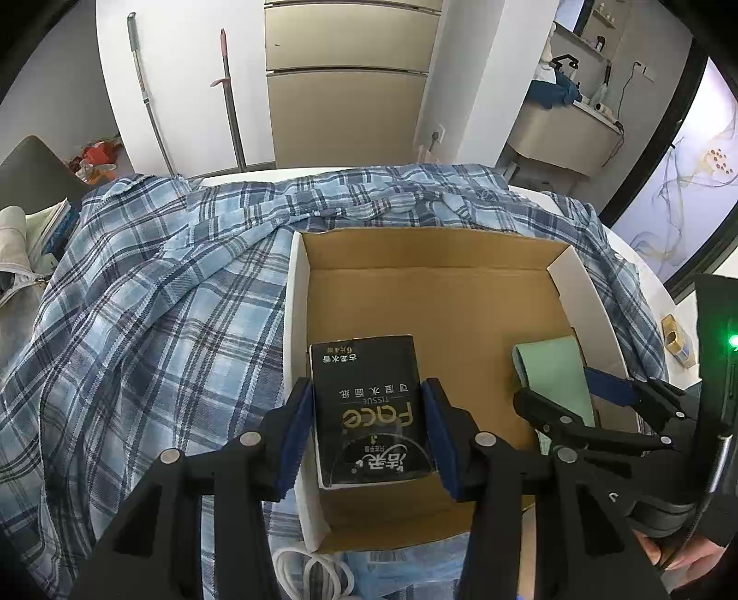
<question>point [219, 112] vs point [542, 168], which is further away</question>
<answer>point [542, 168]</answer>
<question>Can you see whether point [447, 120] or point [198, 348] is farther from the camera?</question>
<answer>point [447, 120]</answer>
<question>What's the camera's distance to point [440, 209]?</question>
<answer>0.261 m</answer>
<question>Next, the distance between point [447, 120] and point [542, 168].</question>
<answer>1.095 m</answer>
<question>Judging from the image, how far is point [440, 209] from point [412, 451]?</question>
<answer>0.229 m</answer>
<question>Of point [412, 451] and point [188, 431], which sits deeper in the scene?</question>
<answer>point [188, 431]</answer>
